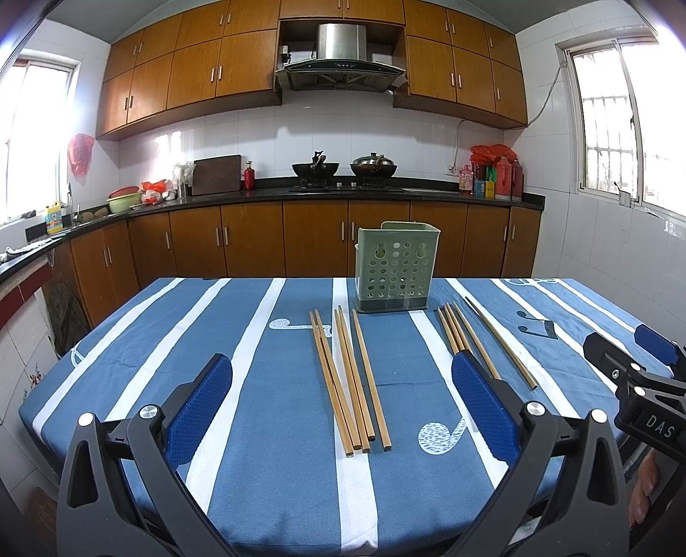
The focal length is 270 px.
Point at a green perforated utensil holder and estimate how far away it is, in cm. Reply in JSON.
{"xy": [397, 269], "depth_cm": 41.8}
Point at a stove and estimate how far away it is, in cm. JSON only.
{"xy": [338, 188], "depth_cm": 156.1}
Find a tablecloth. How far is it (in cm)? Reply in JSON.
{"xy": [266, 399], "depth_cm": 25.4}
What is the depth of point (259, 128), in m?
1.749
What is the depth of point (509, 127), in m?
1.750
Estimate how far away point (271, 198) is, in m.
1.424
